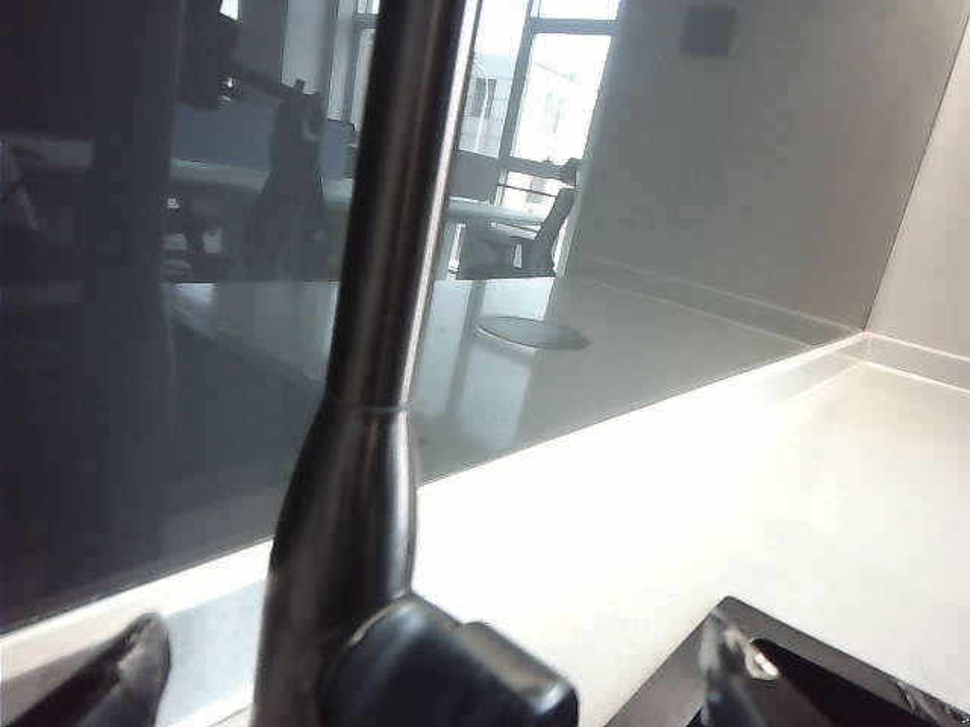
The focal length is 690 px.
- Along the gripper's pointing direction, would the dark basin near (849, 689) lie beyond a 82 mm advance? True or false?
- True.
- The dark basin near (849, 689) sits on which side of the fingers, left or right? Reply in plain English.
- Aligning the TCP with the dark basin near (849, 689) requires a shift to the right.
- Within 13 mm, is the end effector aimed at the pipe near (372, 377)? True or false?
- False.
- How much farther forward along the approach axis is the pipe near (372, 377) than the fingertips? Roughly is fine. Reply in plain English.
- Ignoring sideways offset, the pipe near (372, 377) is ahead of the fingertips along the tool axis by 89 mm.
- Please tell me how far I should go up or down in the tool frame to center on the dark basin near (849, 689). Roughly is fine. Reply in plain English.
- For the arm to point straight at the dark basin near (849, 689), its up/down shift in the gripper's own frame is 223 mm down.
